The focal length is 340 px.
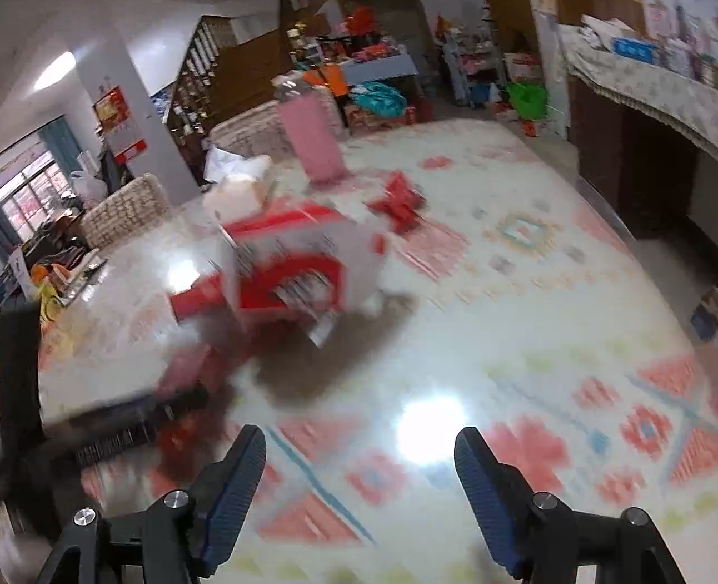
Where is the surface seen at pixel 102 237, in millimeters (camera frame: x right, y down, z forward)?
(-838, -215, 887)

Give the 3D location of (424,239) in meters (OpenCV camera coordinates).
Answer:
(0.063, -0.052, 0.328)

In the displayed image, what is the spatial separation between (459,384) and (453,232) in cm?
17.2

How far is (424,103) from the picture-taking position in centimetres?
281.4

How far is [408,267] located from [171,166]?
3.100 m

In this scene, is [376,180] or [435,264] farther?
[376,180]

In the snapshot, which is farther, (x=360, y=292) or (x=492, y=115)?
(x=492, y=115)

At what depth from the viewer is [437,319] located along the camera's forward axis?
0.812ft

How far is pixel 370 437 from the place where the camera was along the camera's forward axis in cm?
19.2

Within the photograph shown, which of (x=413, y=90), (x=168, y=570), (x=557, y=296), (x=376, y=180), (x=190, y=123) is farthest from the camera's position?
(x=190, y=123)

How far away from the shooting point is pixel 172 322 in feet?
1.191

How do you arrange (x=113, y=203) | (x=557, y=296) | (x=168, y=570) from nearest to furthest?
(x=168, y=570), (x=557, y=296), (x=113, y=203)

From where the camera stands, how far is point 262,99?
10.422ft

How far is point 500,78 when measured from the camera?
300.1 centimetres

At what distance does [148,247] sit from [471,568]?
0.753m

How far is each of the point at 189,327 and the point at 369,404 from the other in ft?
0.772

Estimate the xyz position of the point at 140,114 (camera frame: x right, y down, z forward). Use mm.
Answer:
(-1807, -1581, 2165)

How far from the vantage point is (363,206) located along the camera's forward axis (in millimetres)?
418

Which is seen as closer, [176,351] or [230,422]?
[230,422]

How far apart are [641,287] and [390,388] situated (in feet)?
0.727

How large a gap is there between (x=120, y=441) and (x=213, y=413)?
0.359ft

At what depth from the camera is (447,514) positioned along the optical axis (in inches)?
5.67

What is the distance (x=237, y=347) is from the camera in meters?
0.288
